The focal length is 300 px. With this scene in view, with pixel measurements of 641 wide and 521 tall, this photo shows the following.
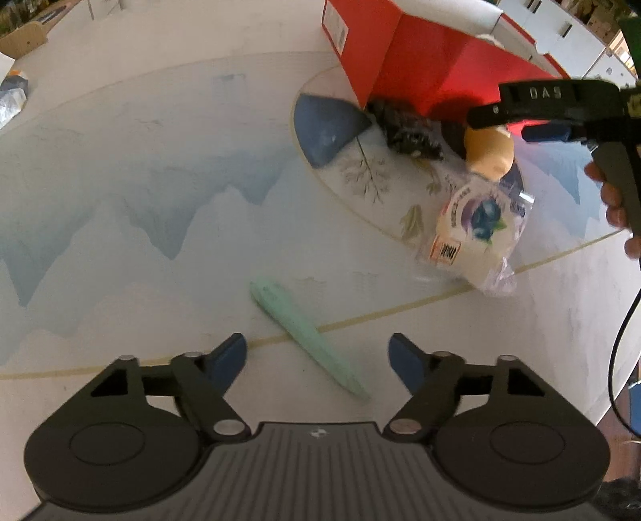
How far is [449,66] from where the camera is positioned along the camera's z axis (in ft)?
0.633

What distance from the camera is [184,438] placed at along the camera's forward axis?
0.052m

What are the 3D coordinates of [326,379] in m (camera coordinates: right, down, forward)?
(0.005, 0.065, 0.164)

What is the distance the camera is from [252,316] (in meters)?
0.171

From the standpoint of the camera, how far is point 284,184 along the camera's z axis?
0.207m

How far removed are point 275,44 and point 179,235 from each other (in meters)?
0.260

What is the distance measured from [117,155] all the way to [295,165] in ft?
0.496

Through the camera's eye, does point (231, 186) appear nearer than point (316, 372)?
No

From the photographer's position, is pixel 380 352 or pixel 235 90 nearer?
pixel 380 352

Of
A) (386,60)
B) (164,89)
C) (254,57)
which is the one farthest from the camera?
(254,57)

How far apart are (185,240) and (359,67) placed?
217 mm

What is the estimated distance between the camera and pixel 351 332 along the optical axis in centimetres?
17.7

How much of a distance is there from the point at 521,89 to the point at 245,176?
19.5cm

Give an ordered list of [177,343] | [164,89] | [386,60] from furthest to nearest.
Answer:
1. [164,89]
2. [386,60]
3. [177,343]

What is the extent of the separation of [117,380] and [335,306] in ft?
0.425

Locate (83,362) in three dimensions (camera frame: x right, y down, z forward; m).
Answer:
(-0.149, 0.061, 0.141)

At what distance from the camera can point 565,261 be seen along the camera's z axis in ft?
0.766

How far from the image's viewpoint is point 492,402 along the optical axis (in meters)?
0.062

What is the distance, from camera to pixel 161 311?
6.40 inches

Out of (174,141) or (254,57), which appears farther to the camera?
(254,57)

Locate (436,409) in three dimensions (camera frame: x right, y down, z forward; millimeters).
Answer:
(30, 35, 64)

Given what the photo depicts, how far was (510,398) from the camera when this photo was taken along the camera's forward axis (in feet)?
0.201

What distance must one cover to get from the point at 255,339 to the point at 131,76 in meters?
0.310
